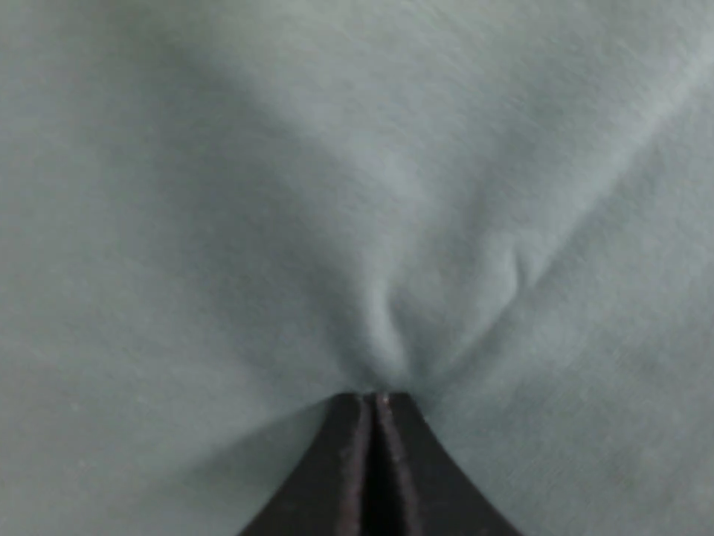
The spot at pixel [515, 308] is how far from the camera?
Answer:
About 112 mm.
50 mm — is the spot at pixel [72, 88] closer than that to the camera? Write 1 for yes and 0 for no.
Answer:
0
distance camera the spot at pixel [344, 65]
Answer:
The depth is 97 mm.
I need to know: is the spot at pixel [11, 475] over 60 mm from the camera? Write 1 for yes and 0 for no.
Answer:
1
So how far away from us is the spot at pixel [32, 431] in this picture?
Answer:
Its depth is about 113 mm.
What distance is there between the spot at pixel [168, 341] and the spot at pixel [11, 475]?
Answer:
Roughly 38 mm in a straight line.
